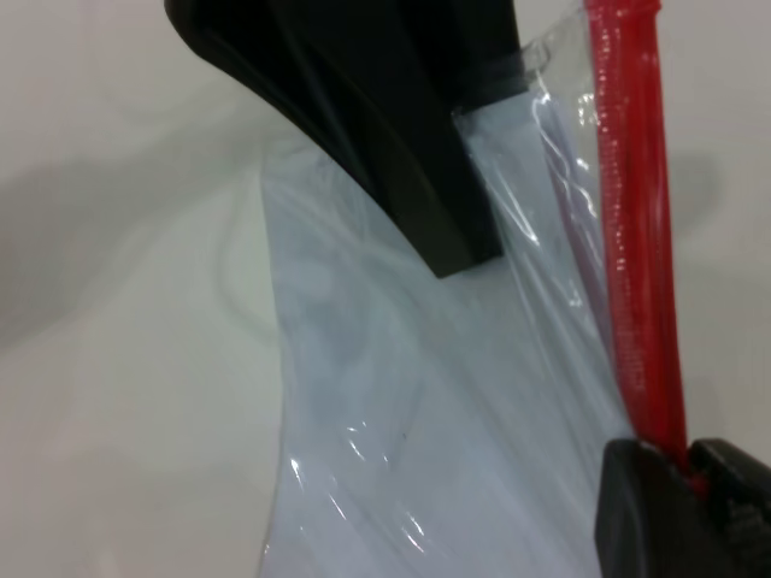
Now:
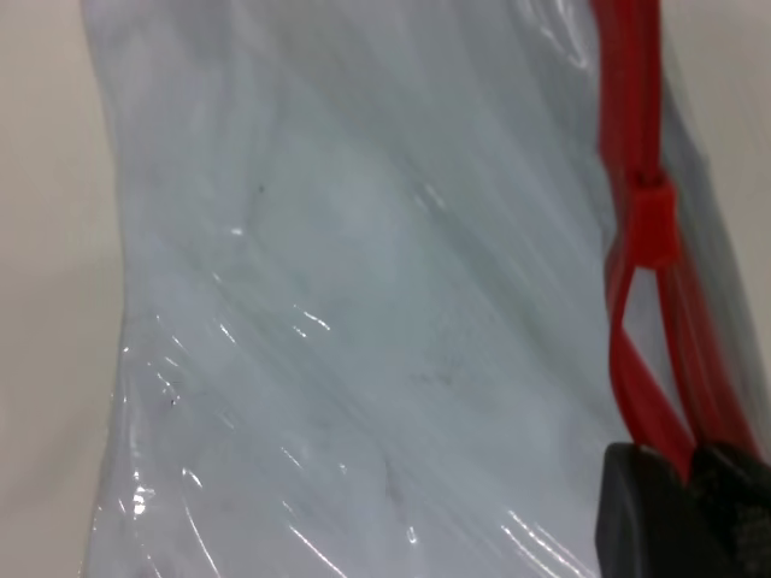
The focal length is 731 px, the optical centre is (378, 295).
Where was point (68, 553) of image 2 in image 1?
out of view
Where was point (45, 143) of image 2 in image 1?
[174, 358]
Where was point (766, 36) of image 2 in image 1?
out of view
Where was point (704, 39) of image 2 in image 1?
[751, 295]
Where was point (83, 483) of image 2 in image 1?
out of view
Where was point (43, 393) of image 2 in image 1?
out of view
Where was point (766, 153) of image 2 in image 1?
out of view
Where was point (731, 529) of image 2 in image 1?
on the gripper
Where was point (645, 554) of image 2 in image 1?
on the gripper
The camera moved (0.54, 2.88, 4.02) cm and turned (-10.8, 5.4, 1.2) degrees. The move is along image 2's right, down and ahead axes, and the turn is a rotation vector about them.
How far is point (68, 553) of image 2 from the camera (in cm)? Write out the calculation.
Match in image 1: out of view, so can't triangulate
Depth ≈ 26.3 cm
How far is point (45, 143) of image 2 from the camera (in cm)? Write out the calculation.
Match in image 1: (174, 358)
Lens distortion: small
Without the rotation = (174, 358) rotated by (10.8, -5.4, -1.2) degrees = (97, 225)
Shift in y = 225 − 143 = 82 px
Pixels from centre = 225 − 295 = -70 px
Depth = (focal length × move down − pixels from centre × move ahead) / shift = (731 × 2.88 − (-70) × 4.02) / 82 = (2105.28 − (-281.4)) / 82 = 2386.68 / 82 = 29.1 cm
